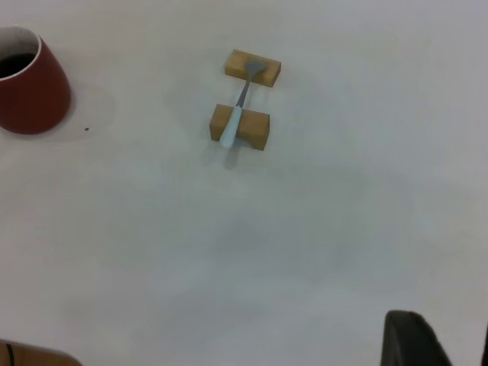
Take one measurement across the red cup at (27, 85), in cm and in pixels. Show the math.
True span ~ 10.9 cm
Edges: (27, 29), (27, 134)
Span in the image = 134 - 29 = 105 px
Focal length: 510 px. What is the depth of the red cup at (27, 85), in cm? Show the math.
Distance = focal length * true span / span in the image = 510 * 10.9 / 105 = 52.9 cm
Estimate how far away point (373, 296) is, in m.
0.48
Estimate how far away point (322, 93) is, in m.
0.61
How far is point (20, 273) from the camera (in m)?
0.49
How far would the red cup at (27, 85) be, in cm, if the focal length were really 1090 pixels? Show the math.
Distance = focal length * true span / span in the image = 1090 * 10.9 / 105 = 113.2 cm
